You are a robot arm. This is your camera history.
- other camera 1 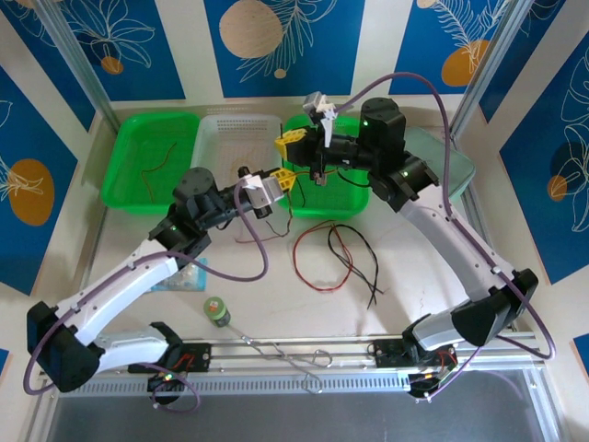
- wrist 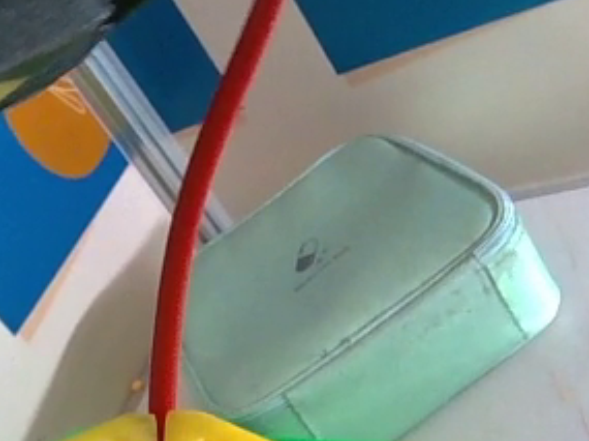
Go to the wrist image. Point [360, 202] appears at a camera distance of 66.7 cm.
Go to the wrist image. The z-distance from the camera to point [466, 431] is 57.1 cm.
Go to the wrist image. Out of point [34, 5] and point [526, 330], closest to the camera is point [34, 5].
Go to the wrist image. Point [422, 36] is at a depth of 73.1 cm.
